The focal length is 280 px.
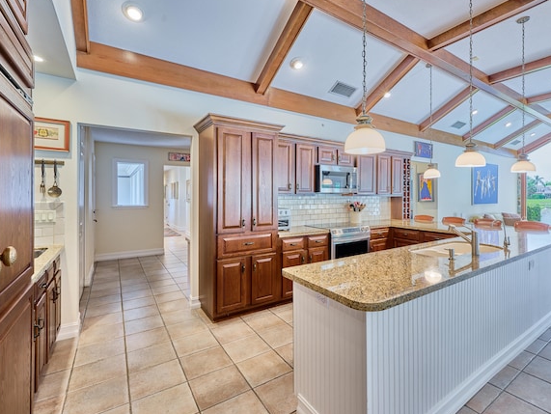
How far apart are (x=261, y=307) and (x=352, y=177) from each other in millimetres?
2563

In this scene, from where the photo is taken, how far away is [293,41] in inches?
124

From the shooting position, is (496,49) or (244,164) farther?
(496,49)

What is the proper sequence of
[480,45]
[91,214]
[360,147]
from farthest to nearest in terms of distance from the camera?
[91,214], [480,45], [360,147]

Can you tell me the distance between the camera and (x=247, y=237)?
3286 millimetres

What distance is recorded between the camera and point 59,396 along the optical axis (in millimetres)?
2070

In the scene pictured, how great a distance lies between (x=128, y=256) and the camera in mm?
6253

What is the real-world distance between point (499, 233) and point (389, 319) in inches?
109

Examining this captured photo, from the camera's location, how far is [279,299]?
11.7ft

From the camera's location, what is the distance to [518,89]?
549 centimetres

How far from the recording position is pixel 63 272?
2881 mm

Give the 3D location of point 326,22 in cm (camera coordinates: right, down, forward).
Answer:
(60, -214, 319)

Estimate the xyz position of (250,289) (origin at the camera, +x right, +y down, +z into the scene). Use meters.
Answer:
(-0.29, 0.96, 3.32)

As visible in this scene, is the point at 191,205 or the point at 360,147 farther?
the point at 191,205

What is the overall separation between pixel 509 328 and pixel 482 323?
578 mm

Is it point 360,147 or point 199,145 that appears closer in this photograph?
point 360,147

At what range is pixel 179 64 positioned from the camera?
3.38 meters

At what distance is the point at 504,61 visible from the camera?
4.30 m

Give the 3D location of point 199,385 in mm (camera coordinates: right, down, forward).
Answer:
(-571, 1343, 2158)

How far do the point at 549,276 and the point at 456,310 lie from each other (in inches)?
79.9

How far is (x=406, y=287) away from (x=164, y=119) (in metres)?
3.12

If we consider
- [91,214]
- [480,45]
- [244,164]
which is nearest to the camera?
[244,164]

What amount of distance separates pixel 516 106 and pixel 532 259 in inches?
189
